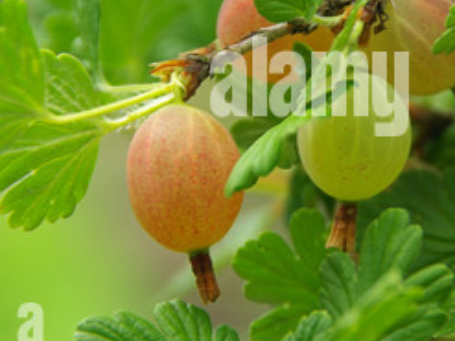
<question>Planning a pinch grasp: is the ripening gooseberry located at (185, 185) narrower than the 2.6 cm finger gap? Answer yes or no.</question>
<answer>yes</answer>
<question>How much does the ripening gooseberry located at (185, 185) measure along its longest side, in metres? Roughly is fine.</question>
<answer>~0.03 m</answer>
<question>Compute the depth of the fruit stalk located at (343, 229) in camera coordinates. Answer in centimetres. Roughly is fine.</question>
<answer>~21 cm</answer>
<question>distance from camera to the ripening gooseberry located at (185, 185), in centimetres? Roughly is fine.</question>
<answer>~20 cm</answer>
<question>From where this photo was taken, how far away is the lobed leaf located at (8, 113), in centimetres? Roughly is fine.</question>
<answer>~19 cm</answer>
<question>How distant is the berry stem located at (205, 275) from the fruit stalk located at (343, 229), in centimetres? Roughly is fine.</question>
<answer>~2 cm</answer>
